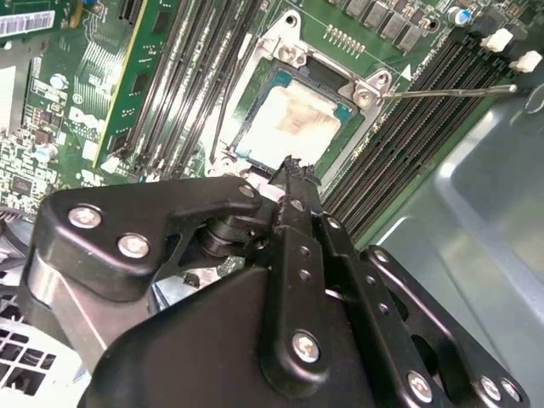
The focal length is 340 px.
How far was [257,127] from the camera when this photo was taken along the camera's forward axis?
18.3 centimetres

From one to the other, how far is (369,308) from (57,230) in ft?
0.230

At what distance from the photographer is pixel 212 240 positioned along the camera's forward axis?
0.354 feet

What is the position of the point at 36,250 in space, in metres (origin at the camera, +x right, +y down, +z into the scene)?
(-0.048, 0.010, 0.068)

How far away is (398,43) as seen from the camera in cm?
16.5

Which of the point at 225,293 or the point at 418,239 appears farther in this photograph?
the point at 418,239

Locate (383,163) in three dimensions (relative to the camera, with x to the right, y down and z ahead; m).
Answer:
(0.068, -0.023, 0.201)

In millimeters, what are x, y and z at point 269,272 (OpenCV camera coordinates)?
(0, 18, 86)

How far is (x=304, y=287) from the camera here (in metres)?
0.078

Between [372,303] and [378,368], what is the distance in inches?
0.69

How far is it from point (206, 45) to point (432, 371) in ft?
0.535

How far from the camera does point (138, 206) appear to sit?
0.081 m

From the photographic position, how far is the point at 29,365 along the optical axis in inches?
8.68

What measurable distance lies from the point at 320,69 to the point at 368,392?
149mm

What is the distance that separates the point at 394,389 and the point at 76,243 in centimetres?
6.6

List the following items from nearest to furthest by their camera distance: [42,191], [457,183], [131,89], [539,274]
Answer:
[539,274] → [131,89] → [457,183] → [42,191]

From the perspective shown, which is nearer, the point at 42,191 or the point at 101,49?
the point at 101,49

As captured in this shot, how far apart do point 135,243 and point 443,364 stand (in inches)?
3.38

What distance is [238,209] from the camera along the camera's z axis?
0.105 metres

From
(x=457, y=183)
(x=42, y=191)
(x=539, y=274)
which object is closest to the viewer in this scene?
(x=539, y=274)

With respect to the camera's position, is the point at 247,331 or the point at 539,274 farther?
the point at 539,274

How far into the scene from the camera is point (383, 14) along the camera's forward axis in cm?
15.4

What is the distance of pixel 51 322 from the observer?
74 mm
